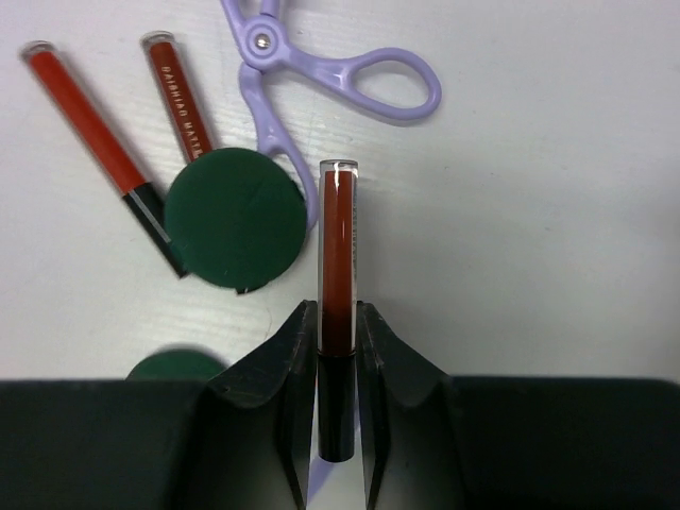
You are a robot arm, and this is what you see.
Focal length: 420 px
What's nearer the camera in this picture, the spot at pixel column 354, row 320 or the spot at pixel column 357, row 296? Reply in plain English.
The spot at pixel column 354, row 320, by the look of it.
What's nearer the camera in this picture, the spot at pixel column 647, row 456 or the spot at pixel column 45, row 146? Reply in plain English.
The spot at pixel column 647, row 456, by the look of it.
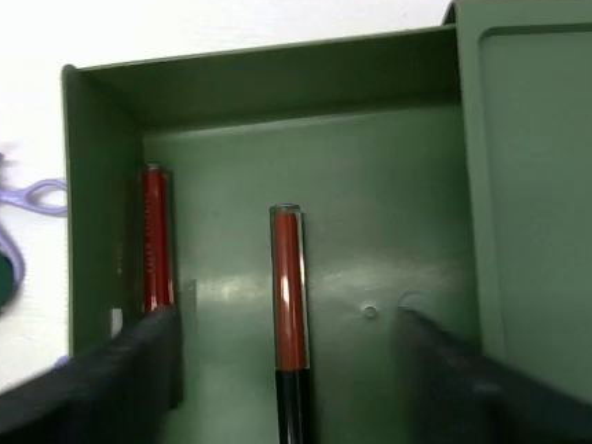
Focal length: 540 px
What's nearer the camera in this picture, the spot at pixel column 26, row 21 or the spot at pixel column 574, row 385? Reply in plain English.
The spot at pixel column 574, row 385, by the look of it.
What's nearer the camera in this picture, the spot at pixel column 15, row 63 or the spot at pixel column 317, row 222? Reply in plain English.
The spot at pixel column 317, row 222, by the look of it.
